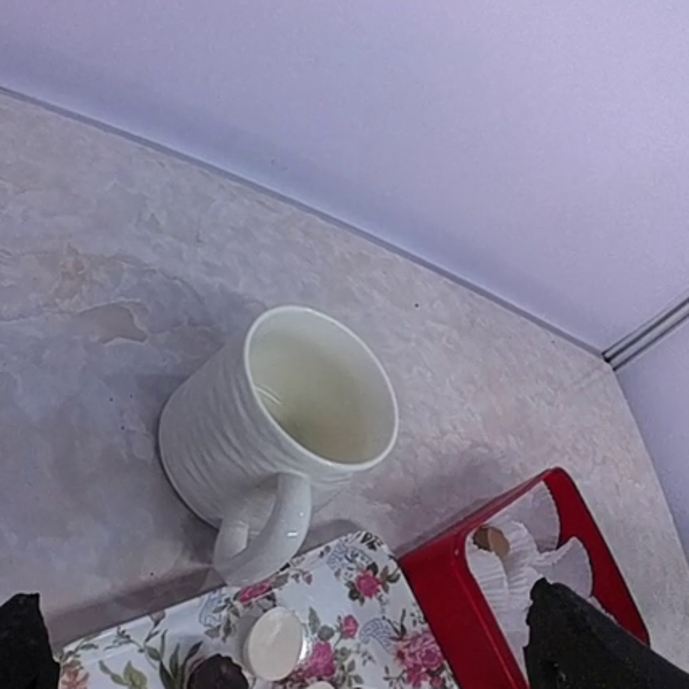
Operator: Which direction of camera yaw, right or left, would bring the dark sweet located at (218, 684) closer to the middle of the image?
Robot: left
Operator: If someone looks at this photo as it is, which side, right or left, should they search for the dark sweet?
Robot: left
Operator: If the robot shifts sideways to the camera's left, does it go away from or toward the flowered tray located at (124, 675)?
Robot: toward
